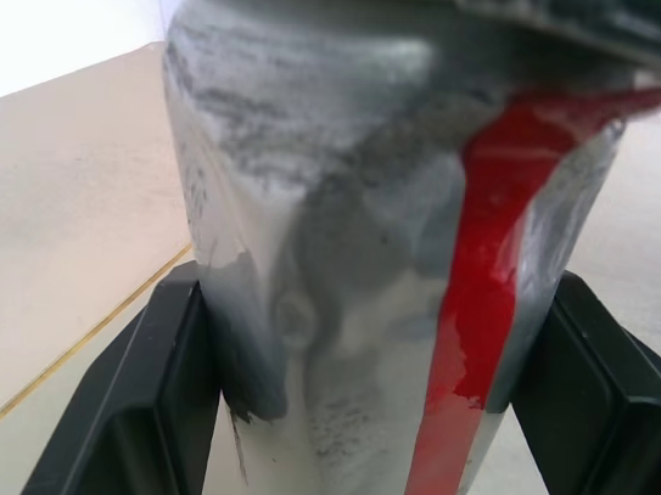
Prompt: Give the depth of the surface at column 265, row 409 relative to the camera.
Response: It's 72 mm away.

Prompt: Give the depth of the surface at column 171, row 482 relative to the camera.
Response: It's 64 mm away.

Prompt: Give the depth of the surface at column 374, row 451 relative to the camera.
Response: It's 72 mm away.

Prompt: Give the depth of the surface at column 106, row 204 relative to the camera.
Response: It's 338 mm away.

Prompt: Give the depth of the surface at column 116, row 367 relative to the camera.
Response: It's 62 mm away.

Prompt: Give the depth of the surface at column 319, row 425 relative to the camera.
Response: It's 68 mm away.

Prompt: 44 mm: is the surface at column 547, row 129 farther than that from the camera?
Response: yes

